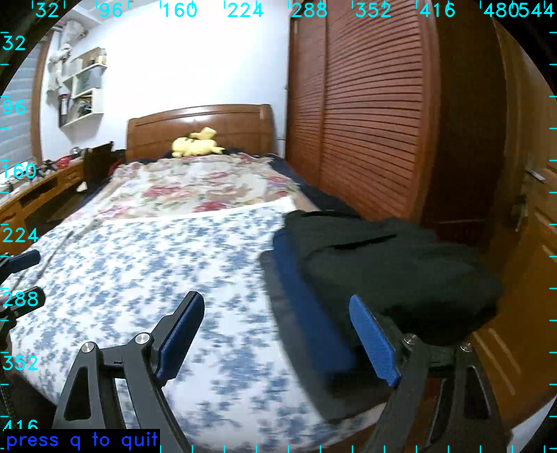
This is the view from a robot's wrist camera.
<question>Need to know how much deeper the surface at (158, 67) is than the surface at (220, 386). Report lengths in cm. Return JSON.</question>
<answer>{"answer_cm": 118.5}</answer>
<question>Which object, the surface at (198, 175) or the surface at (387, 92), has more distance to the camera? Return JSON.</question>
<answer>{"answer": "surface at (198, 175)"}</answer>
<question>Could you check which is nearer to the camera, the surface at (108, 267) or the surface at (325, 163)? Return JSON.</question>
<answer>{"answer": "surface at (108, 267)"}</answer>
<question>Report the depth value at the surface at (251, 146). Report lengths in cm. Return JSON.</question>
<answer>{"answer_cm": 184.4}</answer>
